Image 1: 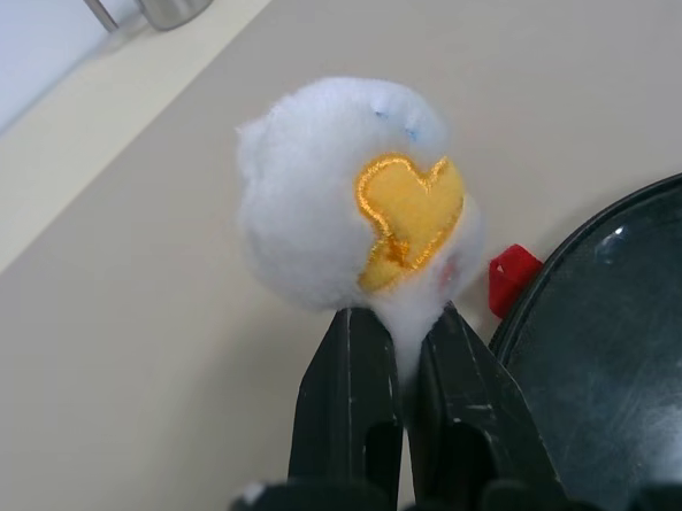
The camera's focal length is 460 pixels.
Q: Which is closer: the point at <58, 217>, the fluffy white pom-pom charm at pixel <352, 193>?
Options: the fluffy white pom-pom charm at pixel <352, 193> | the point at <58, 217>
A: the fluffy white pom-pom charm at pixel <352, 193>
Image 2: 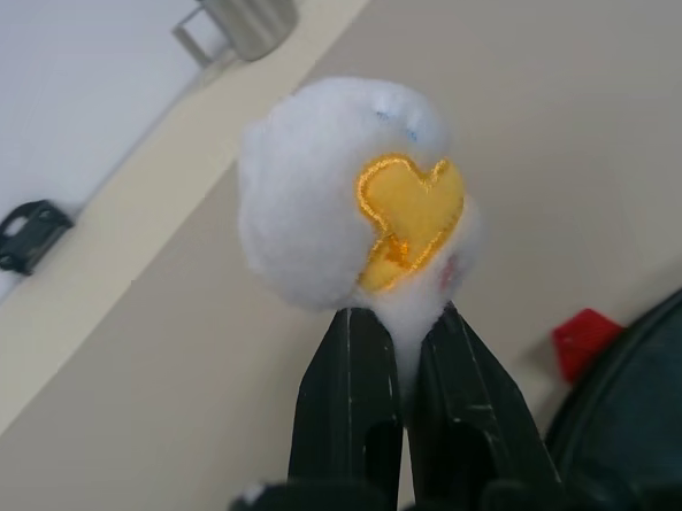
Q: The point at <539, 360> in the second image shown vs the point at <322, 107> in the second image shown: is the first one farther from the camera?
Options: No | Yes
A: Yes
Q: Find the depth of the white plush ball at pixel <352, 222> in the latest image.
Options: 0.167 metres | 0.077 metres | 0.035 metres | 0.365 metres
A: 0.077 metres
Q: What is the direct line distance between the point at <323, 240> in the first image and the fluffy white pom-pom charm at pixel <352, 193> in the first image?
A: 0.009 metres
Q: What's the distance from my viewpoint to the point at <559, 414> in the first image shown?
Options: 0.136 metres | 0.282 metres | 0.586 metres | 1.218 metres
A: 0.136 metres
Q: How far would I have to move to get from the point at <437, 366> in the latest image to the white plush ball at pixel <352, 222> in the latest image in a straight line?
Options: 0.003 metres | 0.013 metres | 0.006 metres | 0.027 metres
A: 0.027 metres
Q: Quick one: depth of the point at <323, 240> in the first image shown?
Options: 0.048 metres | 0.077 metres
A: 0.077 metres
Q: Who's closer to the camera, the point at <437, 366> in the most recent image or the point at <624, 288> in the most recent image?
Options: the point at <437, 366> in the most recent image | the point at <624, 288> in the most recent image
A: the point at <437, 366> in the most recent image
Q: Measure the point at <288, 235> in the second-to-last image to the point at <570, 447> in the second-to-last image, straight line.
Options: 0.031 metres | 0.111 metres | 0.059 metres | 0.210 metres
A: 0.111 metres
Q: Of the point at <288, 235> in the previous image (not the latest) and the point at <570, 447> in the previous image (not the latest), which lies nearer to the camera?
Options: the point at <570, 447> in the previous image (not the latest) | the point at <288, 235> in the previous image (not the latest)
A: the point at <288, 235> in the previous image (not the latest)
